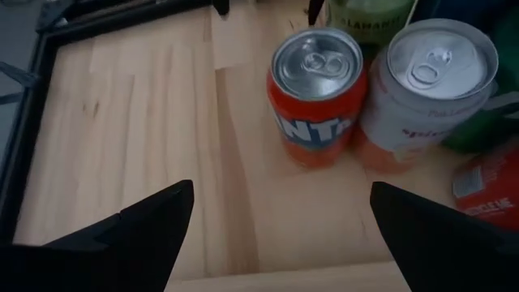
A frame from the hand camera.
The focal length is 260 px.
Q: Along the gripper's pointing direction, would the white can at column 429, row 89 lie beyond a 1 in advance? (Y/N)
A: Y.
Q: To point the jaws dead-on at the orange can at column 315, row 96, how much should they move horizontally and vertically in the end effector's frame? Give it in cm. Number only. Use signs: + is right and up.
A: (2.1, 3.2)
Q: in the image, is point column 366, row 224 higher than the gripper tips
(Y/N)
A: N.
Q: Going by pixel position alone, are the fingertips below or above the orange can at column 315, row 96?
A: Below.
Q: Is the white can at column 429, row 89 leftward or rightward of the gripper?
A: right
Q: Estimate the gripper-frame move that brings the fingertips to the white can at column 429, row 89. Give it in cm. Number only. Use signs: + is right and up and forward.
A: (8.1, 3.7, 4.8)
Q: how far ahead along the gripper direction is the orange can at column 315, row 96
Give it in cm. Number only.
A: 5.5
